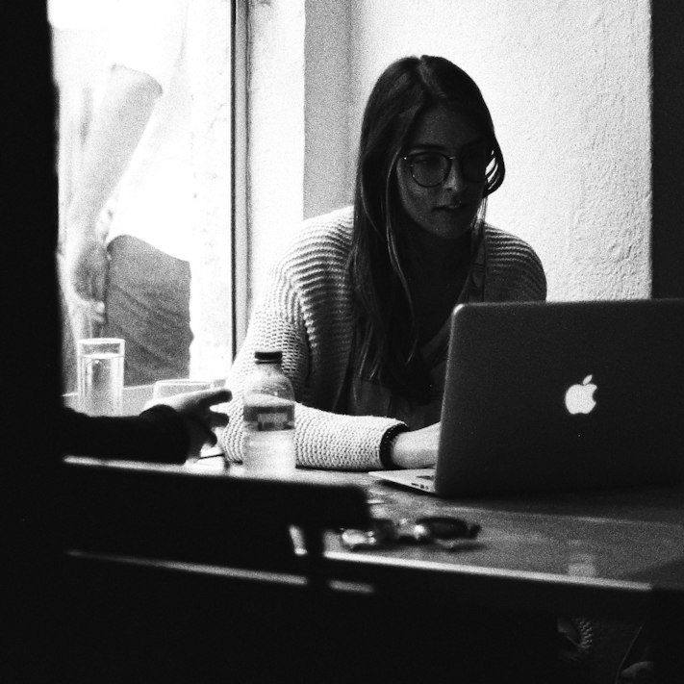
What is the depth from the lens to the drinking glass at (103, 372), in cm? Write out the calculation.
Edge pixels: (100, 337), (100, 415)
Real span across the view ≈ 15.6 cm
Apparent span = 415 − 337 = 78 px
Focal length ≈ 1630 px
Depth = focal length × real span / apparent span = 1630 × 15.6 / 78 = 326.0 cm
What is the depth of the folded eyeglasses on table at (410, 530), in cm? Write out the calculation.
Edge pixels: (341, 535), (480, 528)
Real span across the view ≈ 16.9 cm
Apparent span = √((480 − 341)² + (535 − 528)²) = 139 px
Depth = focal length × real span / apparent span = 1630 × 16.9 / 139 = 198.2 cm
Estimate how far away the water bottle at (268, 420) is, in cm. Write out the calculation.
Edge pixels: (269, 349), (269, 474)
Real span across the view ≈ 18.8 cm
Apparent span = 474 − 349 = 125 px
Depth = focal length × real span / apparent span = 1630 × 18.8 / 125 = 245.2 cm
